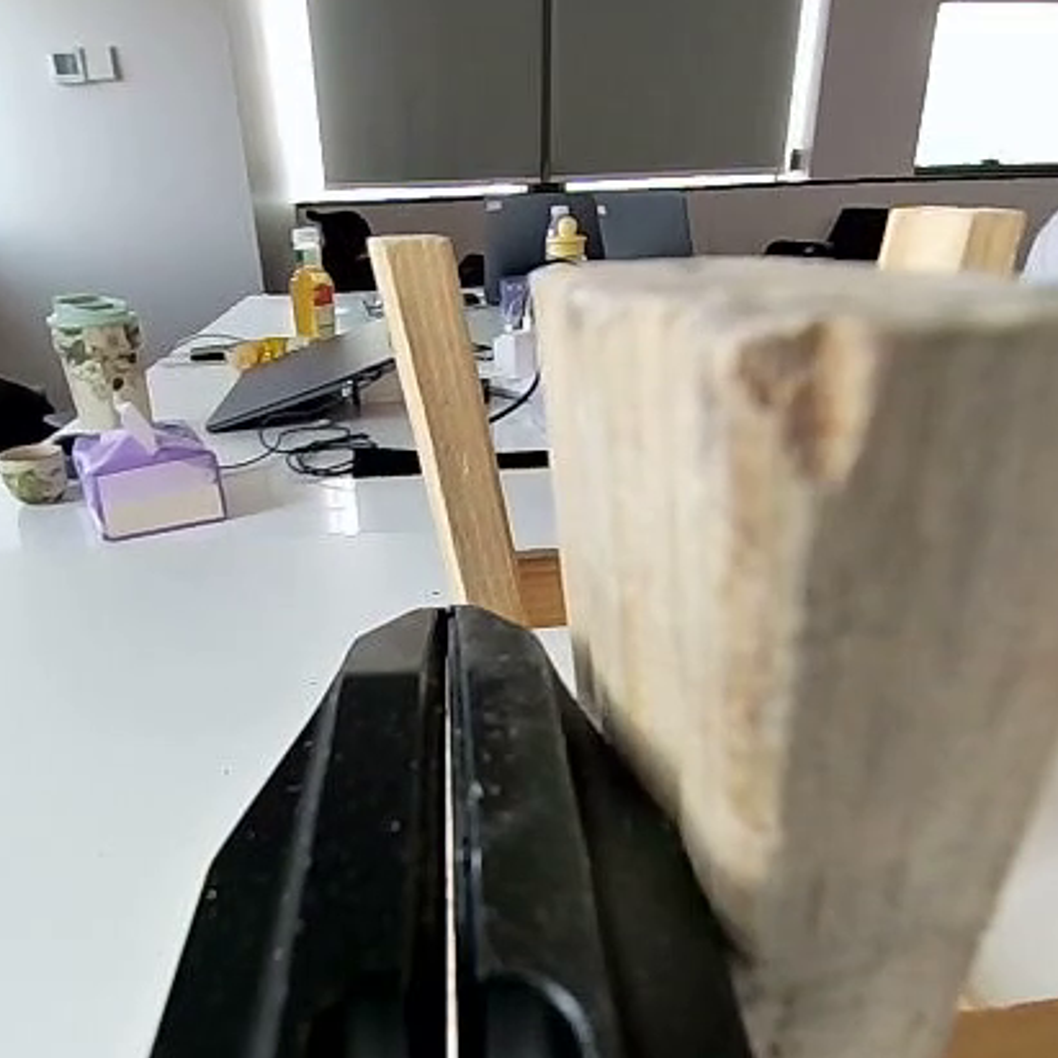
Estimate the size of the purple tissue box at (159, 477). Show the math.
Real size ~ 10.3 cm
Edge pixels: (83, 491), (217, 467)
Size in pixels = sqrt((217 - 83)**2 + (491 - 467)**2) = 136 px
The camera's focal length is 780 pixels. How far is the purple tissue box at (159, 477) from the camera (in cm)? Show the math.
Depth = focal length * real size / size in pixels = 780 * 10.3 / 136 = 59.1 cm
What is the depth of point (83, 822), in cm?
33.9
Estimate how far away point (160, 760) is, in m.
0.376
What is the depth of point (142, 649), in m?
0.466
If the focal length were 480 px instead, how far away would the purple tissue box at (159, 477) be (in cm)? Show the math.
Depth = focal length * real size / size in pixels = 480 * 10.3 / 136 = 36.4 cm
